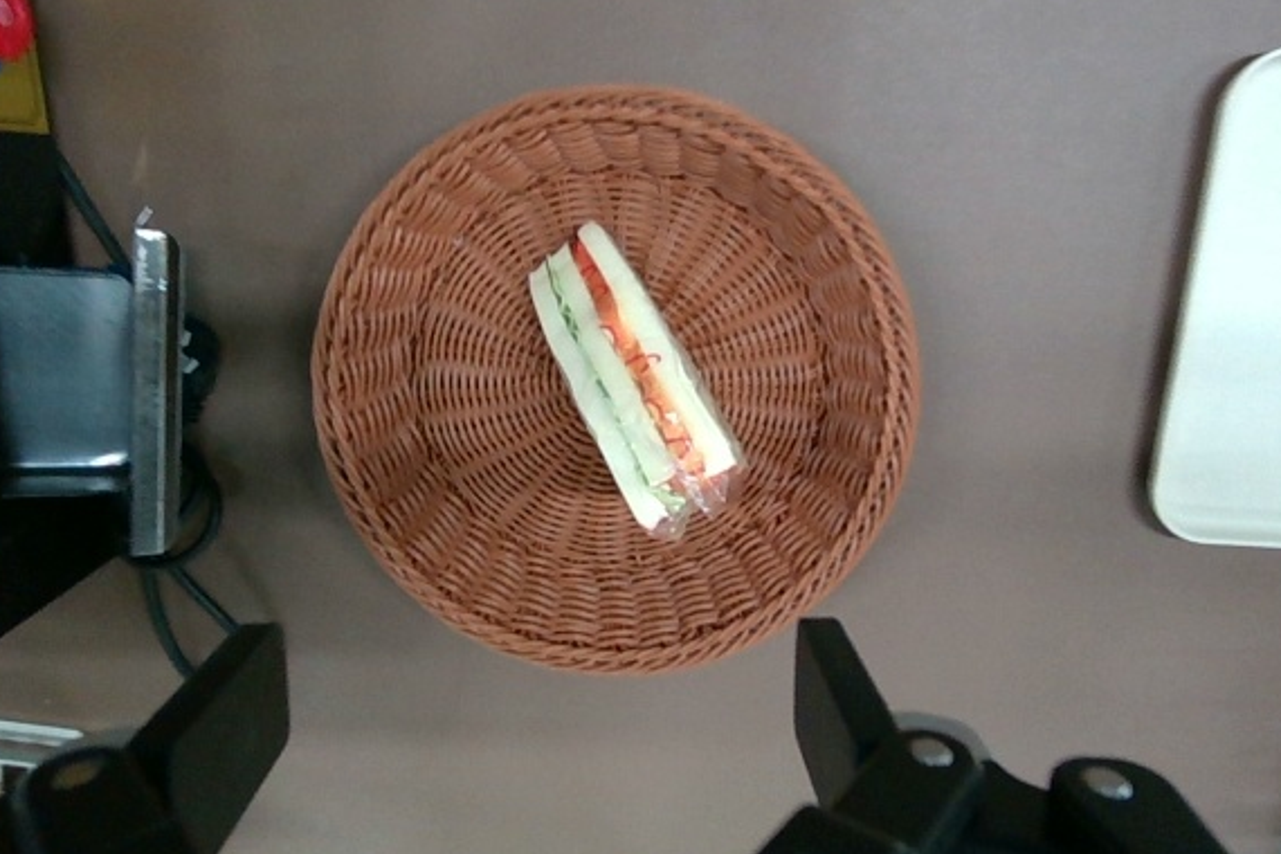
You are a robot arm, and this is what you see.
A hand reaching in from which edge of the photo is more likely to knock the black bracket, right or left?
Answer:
left
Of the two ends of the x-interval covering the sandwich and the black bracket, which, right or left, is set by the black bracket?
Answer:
left
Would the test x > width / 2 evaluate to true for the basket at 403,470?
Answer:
no
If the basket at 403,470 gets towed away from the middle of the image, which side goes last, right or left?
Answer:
right
